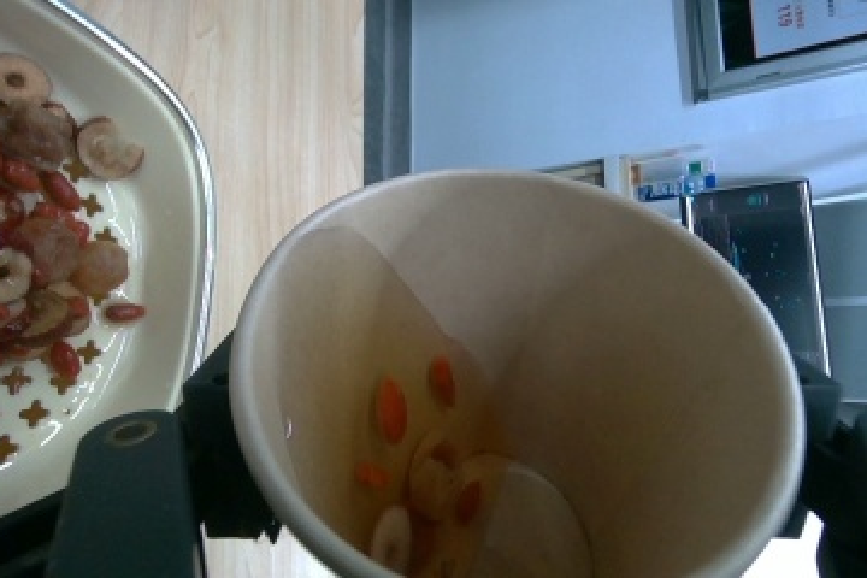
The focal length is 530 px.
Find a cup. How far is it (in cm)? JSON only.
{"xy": [605, 314], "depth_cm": 10.2}
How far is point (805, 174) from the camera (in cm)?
153.3
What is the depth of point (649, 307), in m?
0.09
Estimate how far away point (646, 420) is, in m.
0.09
